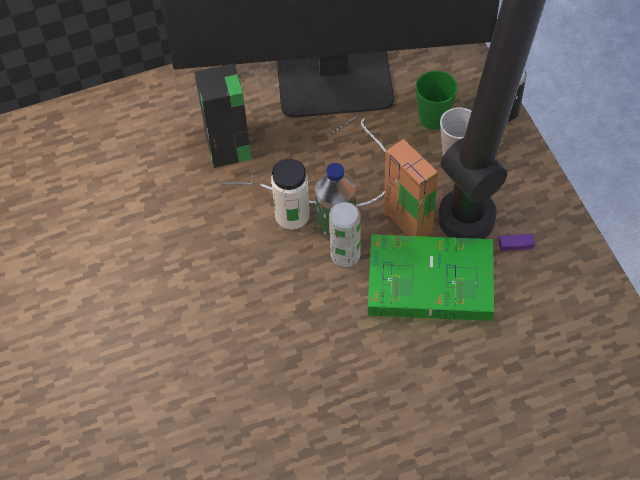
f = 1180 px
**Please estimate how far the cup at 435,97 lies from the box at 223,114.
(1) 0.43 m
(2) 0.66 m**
1

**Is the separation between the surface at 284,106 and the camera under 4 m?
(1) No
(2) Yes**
2

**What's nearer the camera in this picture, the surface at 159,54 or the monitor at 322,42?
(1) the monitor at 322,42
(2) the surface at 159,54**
1

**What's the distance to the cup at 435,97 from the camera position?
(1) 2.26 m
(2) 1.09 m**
1

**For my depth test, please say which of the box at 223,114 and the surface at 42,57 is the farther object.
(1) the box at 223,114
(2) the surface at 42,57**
2

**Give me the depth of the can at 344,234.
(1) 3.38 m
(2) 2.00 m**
2

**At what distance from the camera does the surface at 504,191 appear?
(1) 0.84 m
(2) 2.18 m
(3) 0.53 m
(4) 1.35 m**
2

